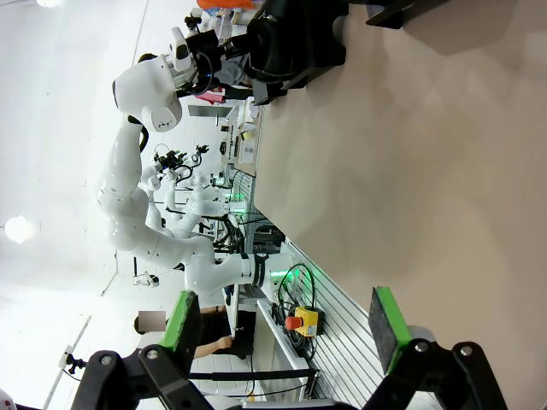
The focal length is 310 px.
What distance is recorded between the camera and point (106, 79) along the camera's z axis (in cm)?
451.9

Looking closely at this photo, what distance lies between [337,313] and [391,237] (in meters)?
0.453

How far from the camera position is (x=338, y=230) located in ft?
1.750

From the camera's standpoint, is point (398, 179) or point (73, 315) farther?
point (73, 315)

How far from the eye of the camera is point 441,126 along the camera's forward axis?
302 millimetres

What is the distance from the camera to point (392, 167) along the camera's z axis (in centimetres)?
39.1

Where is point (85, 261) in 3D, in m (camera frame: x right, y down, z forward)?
(-3.281, 0.885, 4.666)

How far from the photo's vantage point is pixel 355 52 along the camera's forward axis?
1.640 feet

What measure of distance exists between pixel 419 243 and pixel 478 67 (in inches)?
8.15

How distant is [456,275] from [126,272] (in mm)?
5461

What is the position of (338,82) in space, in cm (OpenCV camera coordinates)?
(12.6, -25.4, 56.8)

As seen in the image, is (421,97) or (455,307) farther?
(421,97)

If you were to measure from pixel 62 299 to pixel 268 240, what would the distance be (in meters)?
3.453

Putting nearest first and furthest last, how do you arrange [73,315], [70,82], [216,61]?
[216,61]
[73,315]
[70,82]

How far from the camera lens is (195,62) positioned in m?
0.542

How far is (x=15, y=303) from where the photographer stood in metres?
3.239

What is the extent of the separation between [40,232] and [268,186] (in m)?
5.269

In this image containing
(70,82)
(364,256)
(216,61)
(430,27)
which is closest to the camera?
(430,27)

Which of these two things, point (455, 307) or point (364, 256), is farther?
point (364, 256)

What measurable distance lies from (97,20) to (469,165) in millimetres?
6367

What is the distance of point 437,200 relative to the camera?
1.006 ft

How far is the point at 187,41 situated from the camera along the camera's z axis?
1.741 ft

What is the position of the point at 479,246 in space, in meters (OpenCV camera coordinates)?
(0.192, 0.033, 0.244)
